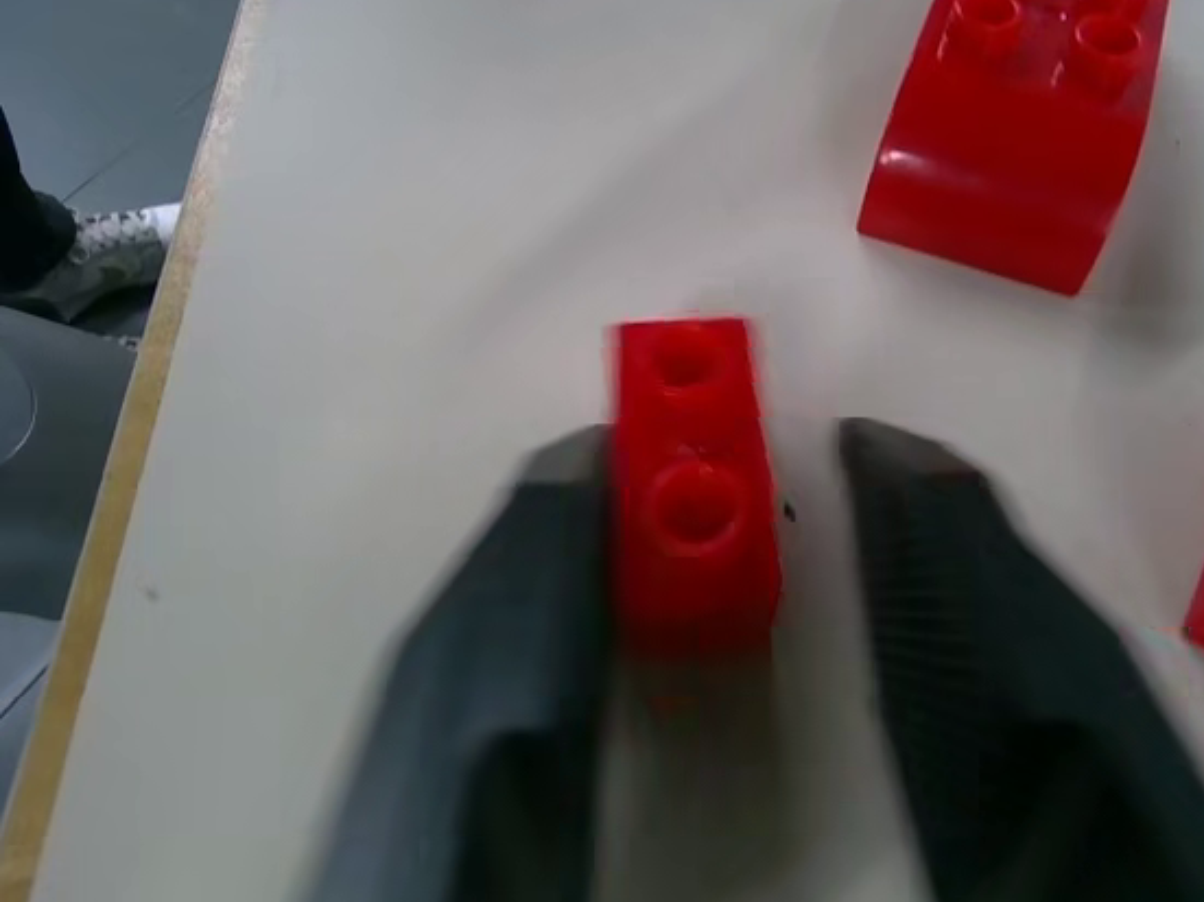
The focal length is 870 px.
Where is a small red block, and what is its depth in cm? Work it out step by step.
Position in the image: (1017, 121)
Edges: (911, 66), (1141, 135)
Size in the image = sqrt((1141 - 911)^2 + (135 - 66)^2) = 240 px
Physical size ≈ 3.0 cm
Distance = focal length * physical size / size in the image = 870 * 3.0 / 240 = 10.9 cm
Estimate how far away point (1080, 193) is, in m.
0.110
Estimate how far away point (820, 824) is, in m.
0.085
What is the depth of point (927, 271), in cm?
12.3
